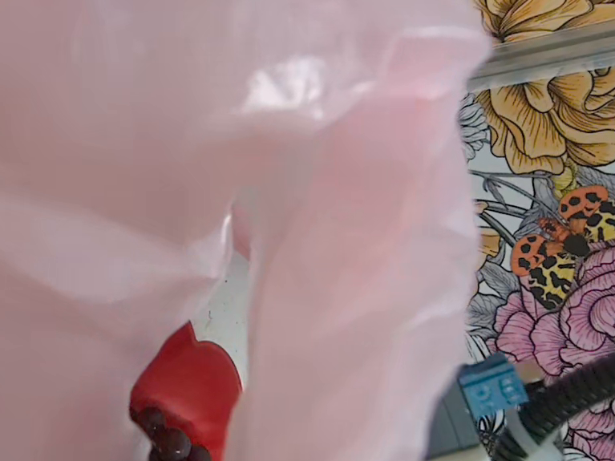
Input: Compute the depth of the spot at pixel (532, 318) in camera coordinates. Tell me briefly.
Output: It's 0.767 m away.
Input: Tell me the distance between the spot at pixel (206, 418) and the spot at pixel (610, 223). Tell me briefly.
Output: 0.602 m
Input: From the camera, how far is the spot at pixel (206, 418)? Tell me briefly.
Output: Its depth is about 0.351 m.
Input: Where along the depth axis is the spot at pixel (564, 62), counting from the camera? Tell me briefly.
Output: 0.818 m.
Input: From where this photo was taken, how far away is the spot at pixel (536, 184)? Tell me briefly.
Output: The camera is 0.805 m from the spot at pixel (536, 184).
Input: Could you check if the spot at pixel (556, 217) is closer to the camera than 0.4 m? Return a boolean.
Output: False
